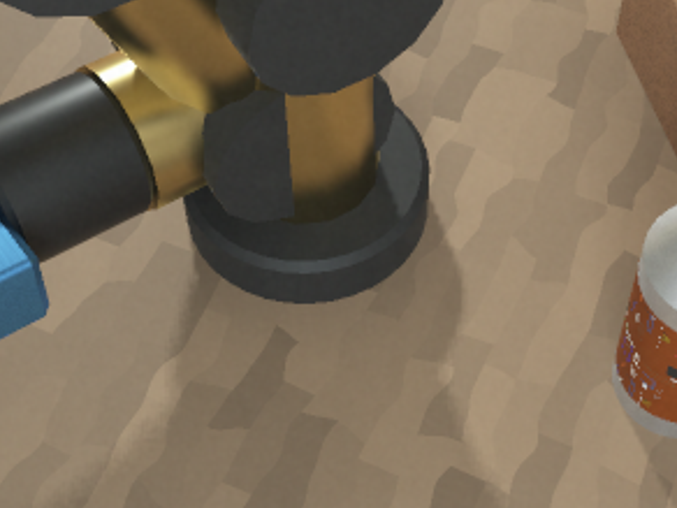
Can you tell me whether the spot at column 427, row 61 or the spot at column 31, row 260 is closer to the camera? The spot at column 31, row 260.
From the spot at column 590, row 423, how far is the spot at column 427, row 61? 23.3 cm.
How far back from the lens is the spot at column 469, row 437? 69.0 cm.
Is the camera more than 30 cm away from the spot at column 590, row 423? Yep.
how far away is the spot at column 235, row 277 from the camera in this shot 72.7 cm.
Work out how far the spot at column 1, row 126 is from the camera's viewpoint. 63.4 cm.
